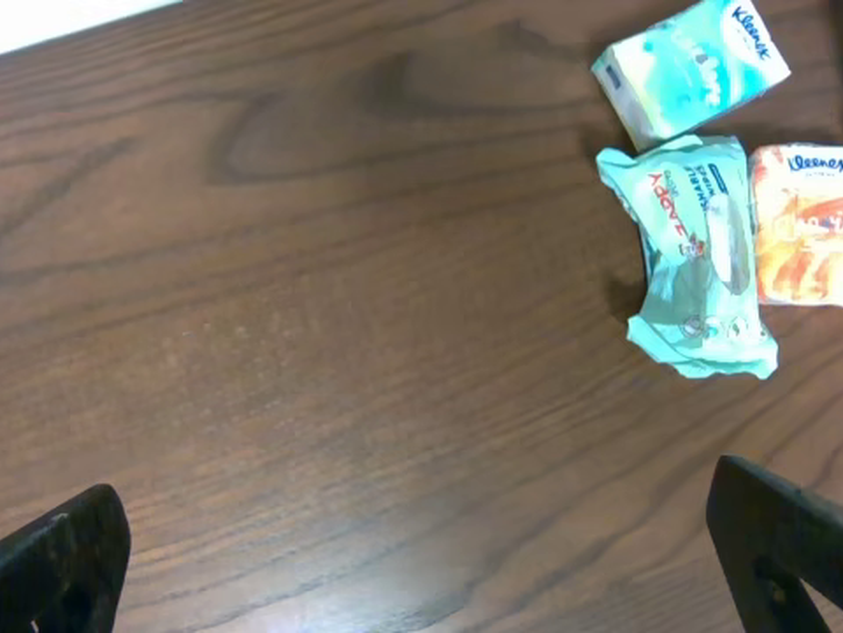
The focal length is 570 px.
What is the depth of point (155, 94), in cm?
29.6
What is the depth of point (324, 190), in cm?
29.1
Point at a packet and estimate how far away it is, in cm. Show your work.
Pixel: (698, 331)
Endpoints: (668, 142), (707, 375)
Size in pixels = sqrt((707 - 668)^2 + (375 - 142)^2) = 236 px
Actual size ≈ 11.0 cm
Distance = focal length * actual size / size in pixels = 570 * 11.0 / 236 = 26.6 cm
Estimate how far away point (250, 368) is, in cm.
28.1
